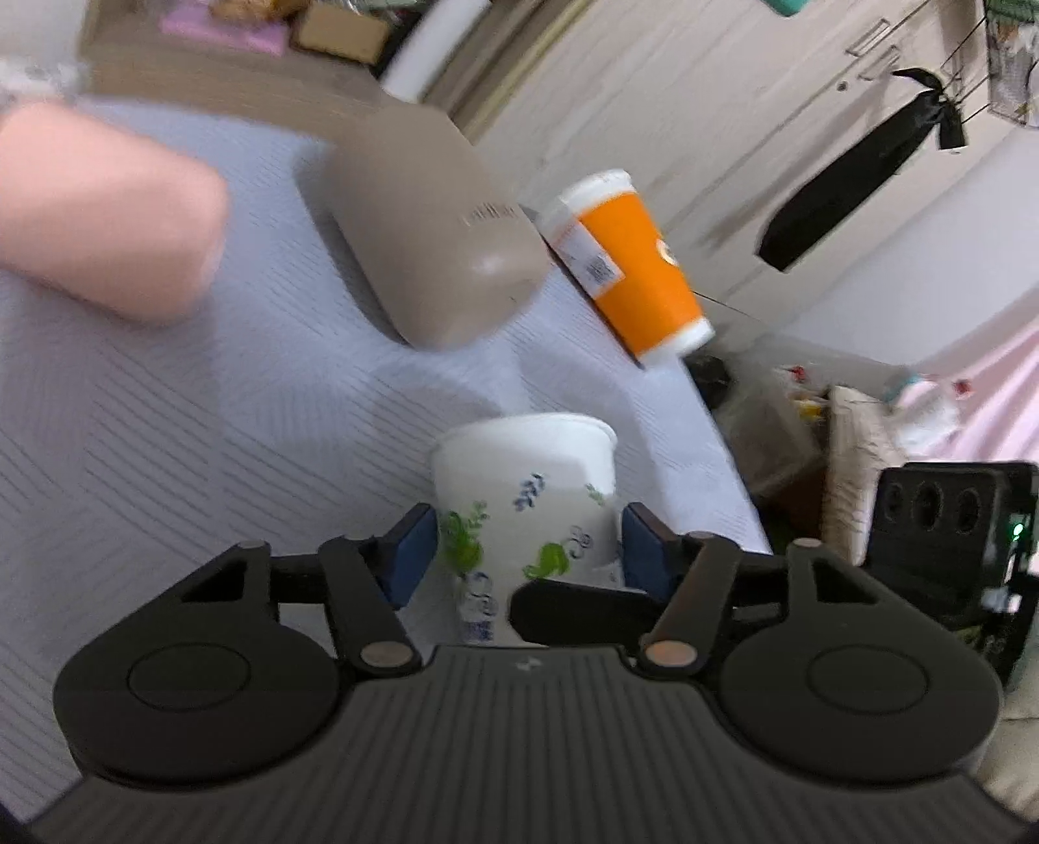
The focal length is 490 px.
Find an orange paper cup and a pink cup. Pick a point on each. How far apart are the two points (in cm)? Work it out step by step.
Orange paper cup: at (597, 226), depth ~ 31.4 cm
Pink cup: at (135, 230), depth ~ 10.5 cm
Gap across the image ~ 18.0 cm
Depth gap = 31.4 - 10.5 = 20.9 cm
Straight-line distance = sqrt(gap across the image**2 + depth gap**2) = sqrt(18.0**2 + 20.9**2) = 27.6 cm
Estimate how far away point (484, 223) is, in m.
0.18
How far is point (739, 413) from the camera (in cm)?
102.5
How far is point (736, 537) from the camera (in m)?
0.32
